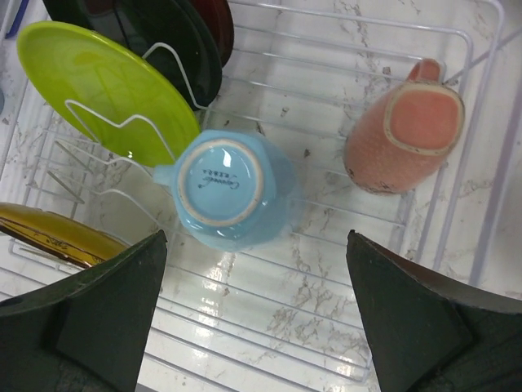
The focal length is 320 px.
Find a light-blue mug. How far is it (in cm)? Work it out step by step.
Pixel: (232, 183)
Edges: (199, 136), (267, 241)
Apparent size = sqrt((267 - 199)^2 + (241 - 136)^2) = 125 px
Physical size: about 6.8 cm
Distance from the camera = focal length * physical size / apparent size = 320 * 6.8 / 125 = 17.4 cm
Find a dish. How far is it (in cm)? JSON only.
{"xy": [69, 61], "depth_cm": 22.5}
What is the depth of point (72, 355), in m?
0.075
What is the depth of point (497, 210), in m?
0.263
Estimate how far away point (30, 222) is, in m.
0.188
